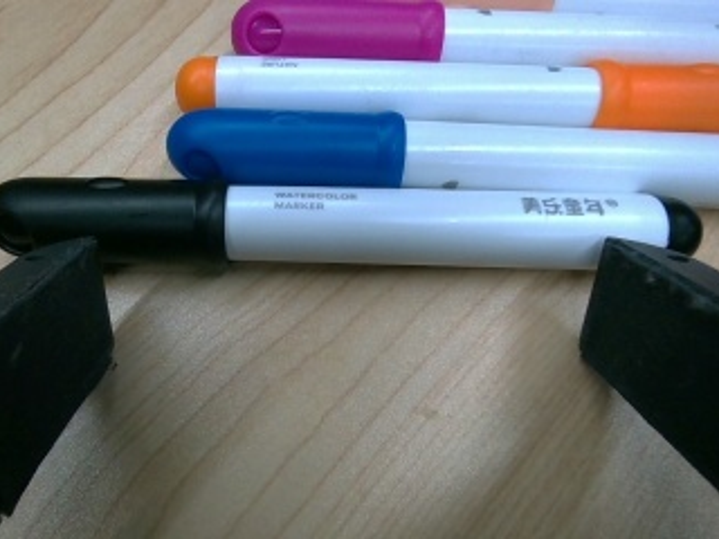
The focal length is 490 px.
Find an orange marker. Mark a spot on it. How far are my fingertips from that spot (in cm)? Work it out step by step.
Where the fingertips would meet: pixel (353, 278), depth ≈ 11.2 cm
Orange marker: pixel (704, 97), depth ≈ 10.1 cm
Forward = object depth - fingertip depth = 10.1 - 11.2 = -1.1 cm
Right of the fingertips ≈ 7.2 cm
Down from the fingertips ≈ -3.8 cm
Straight-line distance = sqrt(forward^2 + right^2 + down^2) = sqrt((-1.1)^2 + 7.2^2 + (-3.8)^2) = 8.2 cm
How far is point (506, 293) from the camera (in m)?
0.10
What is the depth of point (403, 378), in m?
0.09
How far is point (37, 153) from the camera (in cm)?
11.2
